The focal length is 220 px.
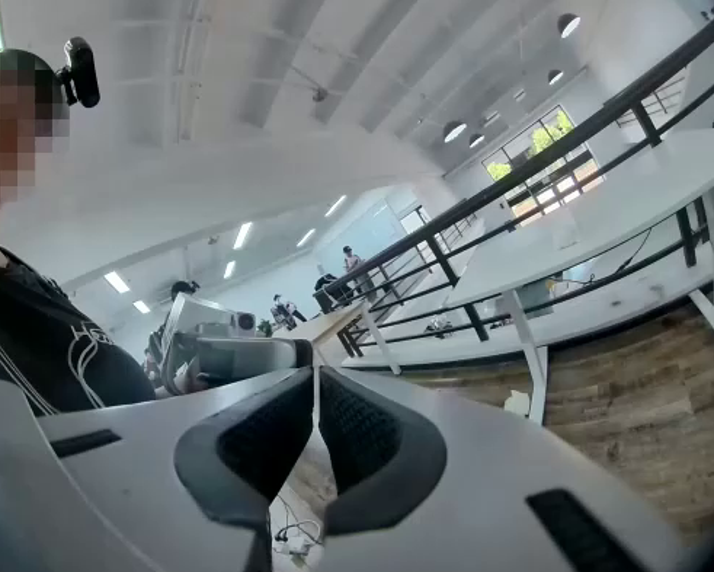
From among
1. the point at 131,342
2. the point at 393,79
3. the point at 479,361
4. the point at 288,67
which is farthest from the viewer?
the point at 131,342

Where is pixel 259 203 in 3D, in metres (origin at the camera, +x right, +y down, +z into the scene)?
(-1.328, -1.145, 2.700)

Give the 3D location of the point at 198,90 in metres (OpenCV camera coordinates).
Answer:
(-1.619, -2.087, 1.429)

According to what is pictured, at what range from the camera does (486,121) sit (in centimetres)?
525.3

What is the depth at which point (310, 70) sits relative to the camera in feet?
8.155

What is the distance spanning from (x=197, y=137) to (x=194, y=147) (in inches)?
7.87

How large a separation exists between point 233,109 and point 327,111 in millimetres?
2013

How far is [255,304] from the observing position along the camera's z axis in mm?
6048

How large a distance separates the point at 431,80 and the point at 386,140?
6.269 feet

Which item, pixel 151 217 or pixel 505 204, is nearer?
pixel 151 217

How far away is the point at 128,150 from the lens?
1471 millimetres

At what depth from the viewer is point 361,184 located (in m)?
4.314

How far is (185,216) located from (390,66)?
4.662m

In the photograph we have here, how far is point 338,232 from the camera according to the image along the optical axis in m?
6.613

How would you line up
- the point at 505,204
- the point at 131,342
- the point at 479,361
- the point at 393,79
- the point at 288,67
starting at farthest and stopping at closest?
the point at 505,204, the point at 131,342, the point at 393,79, the point at 288,67, the point at 479,361

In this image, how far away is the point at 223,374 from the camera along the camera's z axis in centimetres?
14.4

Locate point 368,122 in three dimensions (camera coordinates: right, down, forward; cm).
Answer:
(42.1, -400.4, 465.9)

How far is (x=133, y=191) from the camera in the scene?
1553mm

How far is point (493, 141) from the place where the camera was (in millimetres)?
5894

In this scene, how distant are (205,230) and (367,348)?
2.530 m

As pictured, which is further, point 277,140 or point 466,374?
point 277,140

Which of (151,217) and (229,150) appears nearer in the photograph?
(151,217)

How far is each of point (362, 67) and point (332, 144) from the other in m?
1.573
